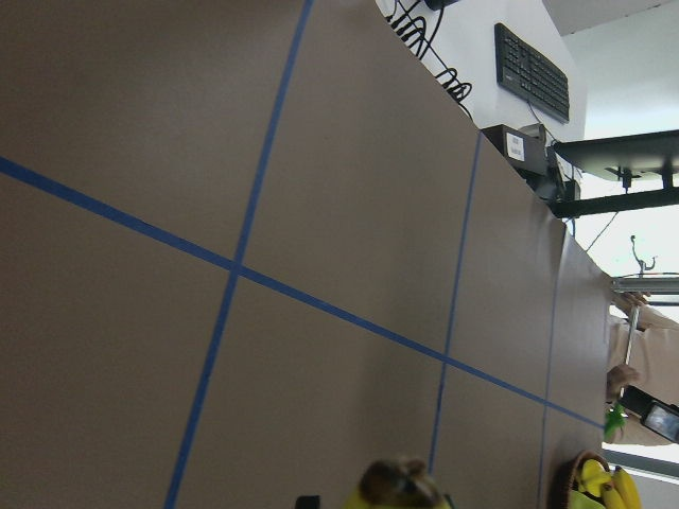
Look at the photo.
### distance from camera to pixel (646, 369)?
Approximately 46.3 inches

### Distance of pixel (149, 85) relative to pixel (154, 193)?
Approximately 3.5 inches

### how much behind pixel (154, 193) is pixel (363, 298)
Approximately 5.9 inches

### For this image, determine the depth of pixel (300, 442).
Approximately 18.4 inches

